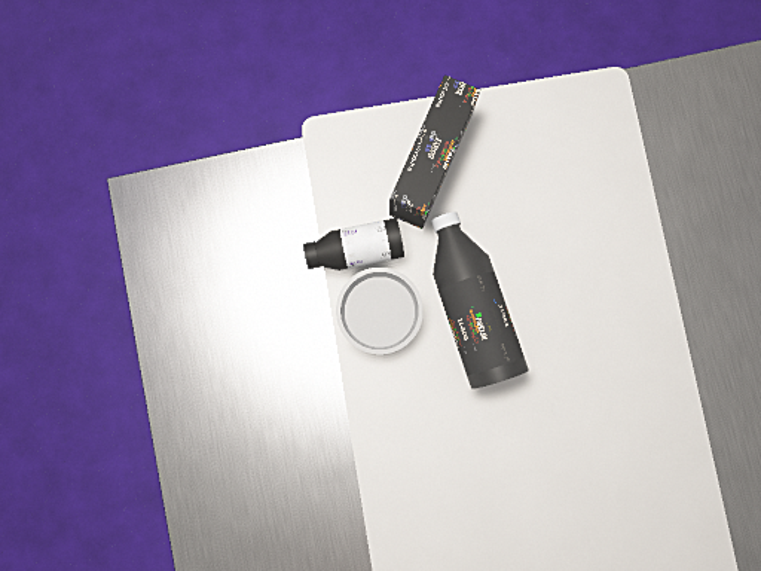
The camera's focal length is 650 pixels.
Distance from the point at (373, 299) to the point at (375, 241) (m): 0.070
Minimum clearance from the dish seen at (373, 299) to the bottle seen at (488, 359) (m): 0.020
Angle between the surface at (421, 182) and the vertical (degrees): 90
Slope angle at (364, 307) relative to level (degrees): 0
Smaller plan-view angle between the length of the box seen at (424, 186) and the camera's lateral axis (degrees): 66
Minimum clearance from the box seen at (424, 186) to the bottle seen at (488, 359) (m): 0.006
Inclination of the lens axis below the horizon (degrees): 83
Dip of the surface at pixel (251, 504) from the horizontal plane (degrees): 0
